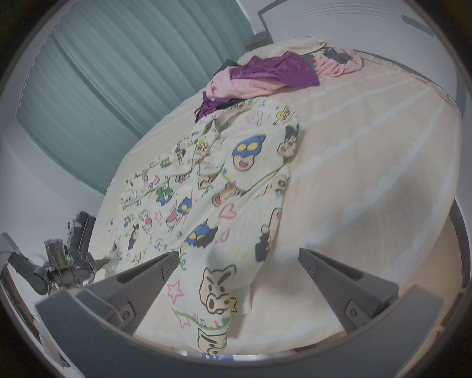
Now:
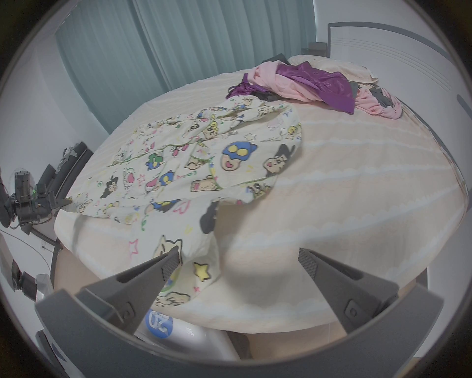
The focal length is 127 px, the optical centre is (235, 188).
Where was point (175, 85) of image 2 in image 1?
[147, 128]
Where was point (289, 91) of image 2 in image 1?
[250, 90]
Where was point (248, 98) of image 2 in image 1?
[216, 114]
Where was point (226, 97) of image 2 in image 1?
[196, 121]
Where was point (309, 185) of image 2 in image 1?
[312, 175]
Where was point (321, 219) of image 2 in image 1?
[339, 205]
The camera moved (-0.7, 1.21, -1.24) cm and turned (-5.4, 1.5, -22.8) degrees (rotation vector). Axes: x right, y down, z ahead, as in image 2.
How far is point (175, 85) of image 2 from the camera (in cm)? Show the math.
Same point in image 1: (147, 128)
Lens distortion: too large to triangulate
Depth by eye ≈ 117.9 cm
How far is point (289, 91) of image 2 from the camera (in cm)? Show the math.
Same point in image 1: (250, 90)
Lens distortion: too large to triangulate
Depth by eye ≈ 27.8 cm
